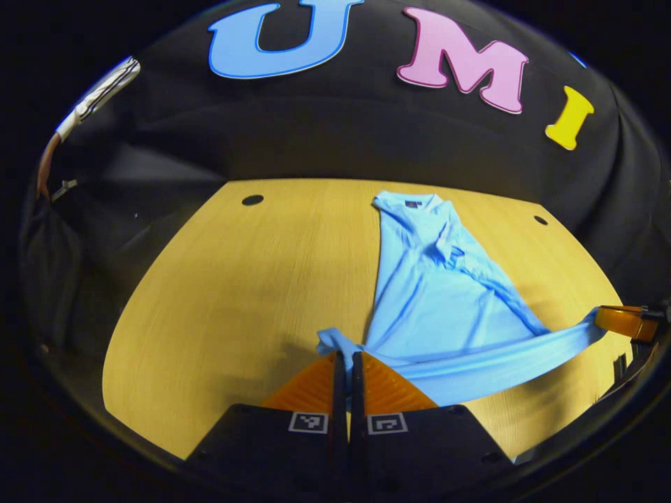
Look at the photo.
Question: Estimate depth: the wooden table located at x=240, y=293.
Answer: 11.4 inches

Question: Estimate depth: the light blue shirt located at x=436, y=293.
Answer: 11.0 inches

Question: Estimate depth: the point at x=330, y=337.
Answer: 6.2 inches

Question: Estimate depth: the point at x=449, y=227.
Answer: 16.1 inches

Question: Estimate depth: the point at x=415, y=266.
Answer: 12.4 inches

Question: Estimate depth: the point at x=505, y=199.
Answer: 22.7 inches

